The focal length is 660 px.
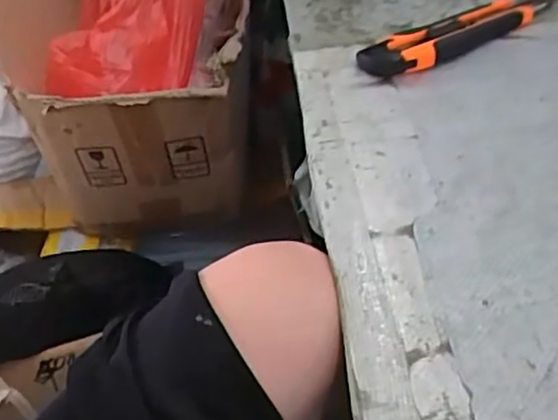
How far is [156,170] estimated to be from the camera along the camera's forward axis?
28.27 inches

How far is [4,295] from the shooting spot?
69.6cm

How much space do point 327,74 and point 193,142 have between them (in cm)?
24.6

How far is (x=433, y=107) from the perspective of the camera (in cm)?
44.6

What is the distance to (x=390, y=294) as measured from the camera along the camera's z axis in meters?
0.336

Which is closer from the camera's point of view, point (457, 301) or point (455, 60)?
point (457, 301)

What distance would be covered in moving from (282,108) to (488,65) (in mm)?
362

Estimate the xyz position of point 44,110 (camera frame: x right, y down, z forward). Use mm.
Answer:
(-225, -96, 640)

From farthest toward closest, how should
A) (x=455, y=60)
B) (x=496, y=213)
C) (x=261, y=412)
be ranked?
1. (x=455, y=60)
2. (x=496, y=213)
3. (x=261, y=412)

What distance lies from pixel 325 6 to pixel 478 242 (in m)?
0.267

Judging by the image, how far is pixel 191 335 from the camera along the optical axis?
329 millimetres

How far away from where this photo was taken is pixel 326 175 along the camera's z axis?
0.401m

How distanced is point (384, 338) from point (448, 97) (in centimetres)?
20.6

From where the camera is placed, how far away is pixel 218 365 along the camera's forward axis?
319mm

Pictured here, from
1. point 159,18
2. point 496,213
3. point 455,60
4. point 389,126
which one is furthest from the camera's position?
point 159,18

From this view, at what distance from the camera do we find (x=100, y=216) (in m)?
0.791

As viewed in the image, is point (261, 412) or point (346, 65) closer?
point (261, 412)

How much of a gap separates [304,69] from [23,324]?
52.0 centimetres

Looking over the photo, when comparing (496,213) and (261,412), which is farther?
(496,213)

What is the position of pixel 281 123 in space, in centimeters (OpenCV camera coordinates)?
(0.3, -10.7, 81.7)

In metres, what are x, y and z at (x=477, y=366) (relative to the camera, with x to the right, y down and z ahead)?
(0.093, 0.073, 0.309)

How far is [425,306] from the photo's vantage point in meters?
0.331

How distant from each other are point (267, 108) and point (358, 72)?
0.351 m
